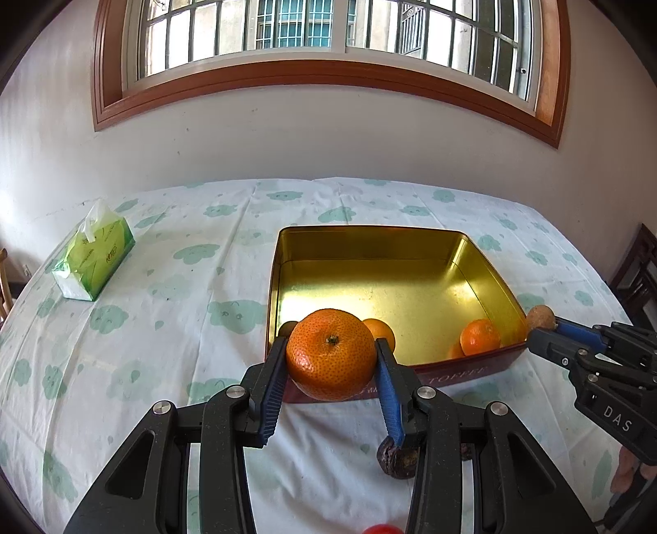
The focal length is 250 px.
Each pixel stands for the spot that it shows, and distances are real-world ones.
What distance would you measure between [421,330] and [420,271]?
0.304 ft

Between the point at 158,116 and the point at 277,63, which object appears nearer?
the point at 277,63

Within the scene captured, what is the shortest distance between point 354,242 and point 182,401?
24.8 cm

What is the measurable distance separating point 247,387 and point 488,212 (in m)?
0.58

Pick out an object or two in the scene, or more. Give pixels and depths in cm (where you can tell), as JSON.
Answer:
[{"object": "wood-framed window", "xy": [311, 37]}, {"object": "mandarin", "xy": [330, 353], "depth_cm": 9.6}]

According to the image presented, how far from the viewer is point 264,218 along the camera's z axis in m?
0.39

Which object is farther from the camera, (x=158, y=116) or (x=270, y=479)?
(x=158, y=116)

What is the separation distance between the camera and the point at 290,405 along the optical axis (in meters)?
0.18

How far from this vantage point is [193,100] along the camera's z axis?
0.46 m

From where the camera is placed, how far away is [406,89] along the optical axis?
47.5 cm

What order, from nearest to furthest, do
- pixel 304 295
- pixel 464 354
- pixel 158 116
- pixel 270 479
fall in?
pixel 270 479 < pixel 464 354 < pixel 304 295 < pixel 158 116

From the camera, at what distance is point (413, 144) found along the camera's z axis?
22.76 inches

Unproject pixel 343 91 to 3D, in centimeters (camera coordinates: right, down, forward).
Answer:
(3.1, -45.1, 48.9)

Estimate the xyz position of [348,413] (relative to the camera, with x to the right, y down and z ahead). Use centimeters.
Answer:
(1.4, 10.4, 17.5)

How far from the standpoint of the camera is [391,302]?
0.27 meters

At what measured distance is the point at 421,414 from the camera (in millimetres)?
69

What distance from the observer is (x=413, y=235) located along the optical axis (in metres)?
0.30

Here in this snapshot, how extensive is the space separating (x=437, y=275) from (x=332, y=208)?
21.0 cm
